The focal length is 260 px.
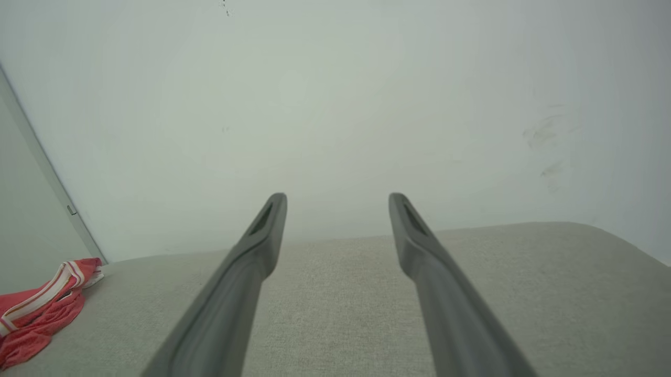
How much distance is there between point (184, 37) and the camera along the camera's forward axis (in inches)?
23.59

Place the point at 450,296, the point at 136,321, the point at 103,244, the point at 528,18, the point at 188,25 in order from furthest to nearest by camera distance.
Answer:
the point at 103,244, the point at 188,25, the point at 528,18, the point at 136,321, the point at 450,296

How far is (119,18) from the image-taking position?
23.86 inches

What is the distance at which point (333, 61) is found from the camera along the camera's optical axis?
56.7 centimetres

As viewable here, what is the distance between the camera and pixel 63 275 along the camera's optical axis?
0.451m

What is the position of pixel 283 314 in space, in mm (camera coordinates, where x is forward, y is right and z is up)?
(333, -66, -169)

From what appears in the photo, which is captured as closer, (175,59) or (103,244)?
(175,59)

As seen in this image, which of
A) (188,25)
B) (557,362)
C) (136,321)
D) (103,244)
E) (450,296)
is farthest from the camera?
(103,244)

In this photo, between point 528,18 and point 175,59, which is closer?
point 528,18

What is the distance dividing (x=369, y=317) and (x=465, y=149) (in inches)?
17.75

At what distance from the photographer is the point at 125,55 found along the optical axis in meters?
0.635

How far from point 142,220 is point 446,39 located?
988 millimetres

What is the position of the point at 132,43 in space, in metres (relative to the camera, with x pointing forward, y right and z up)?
(0.622, -0.509, 0.361)

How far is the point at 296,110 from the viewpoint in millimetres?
614

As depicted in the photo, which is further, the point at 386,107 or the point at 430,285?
the point at 386,107

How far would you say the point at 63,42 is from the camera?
648 mm

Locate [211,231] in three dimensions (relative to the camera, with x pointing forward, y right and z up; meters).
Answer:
(0.773, -0.373, -0.138)

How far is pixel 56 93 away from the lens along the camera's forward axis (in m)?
0.702

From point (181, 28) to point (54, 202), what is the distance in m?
0.707

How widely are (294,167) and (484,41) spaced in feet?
1.653

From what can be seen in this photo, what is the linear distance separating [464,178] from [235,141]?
1.904 feet

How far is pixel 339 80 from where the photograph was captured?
1.896 feet

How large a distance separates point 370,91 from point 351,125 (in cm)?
8.6
